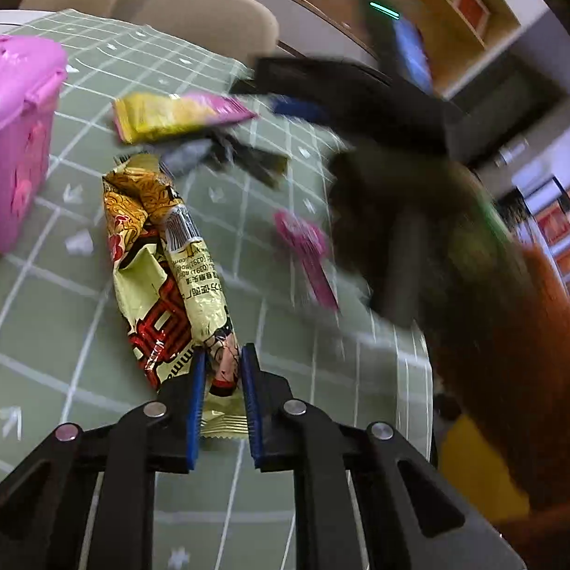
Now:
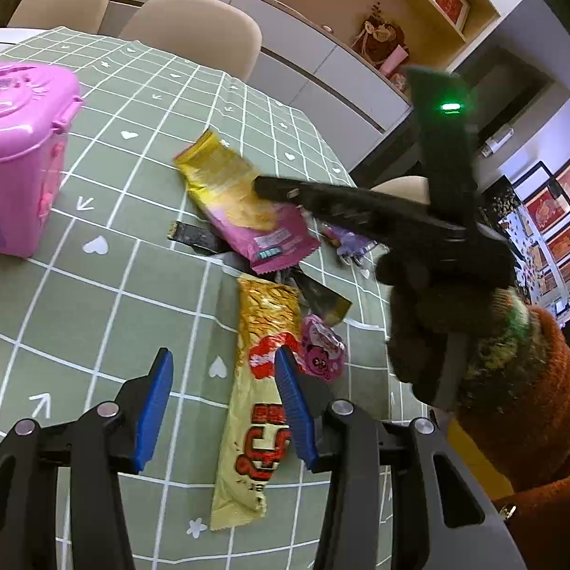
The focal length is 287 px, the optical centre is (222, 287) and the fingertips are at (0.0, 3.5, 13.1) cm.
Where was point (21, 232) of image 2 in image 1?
out of view
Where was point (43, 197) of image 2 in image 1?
[18, 184]
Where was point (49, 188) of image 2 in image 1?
[26, 175]
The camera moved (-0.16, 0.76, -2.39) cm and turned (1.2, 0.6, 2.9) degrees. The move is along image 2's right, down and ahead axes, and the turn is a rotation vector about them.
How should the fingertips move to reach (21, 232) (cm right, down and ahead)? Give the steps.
Same point in image 1: out of view, so can't triangulate
Estimated depth ≈ 11.9 cm
Right of the camera ≈ -10.3 cm
Down from the camera ≈ -2.8 cm
Offset = (right, down, depth) - fingertips = (-10.3, -2.8, 11.9) - (0.0, 3.5, 13.1) = (-10.3, -6.3, -1.2) cm
Between the fingers? no
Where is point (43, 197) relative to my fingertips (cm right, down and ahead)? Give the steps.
Same point in image 1: (18, 184)
Lens distortion: too large to triangulate
Estimated depth ≈ 12.3 cm
Right of the camera ≈ -9.3 cm
Down from the camera ≈ -4.7 cm
Offset = (right, down, depth) - fingertips = (-9.3, -4.7, 12.3) - (0.0, 3.5, 13.1) = (-9.3, -8.2, -0.8) cm
Between the fingers? no
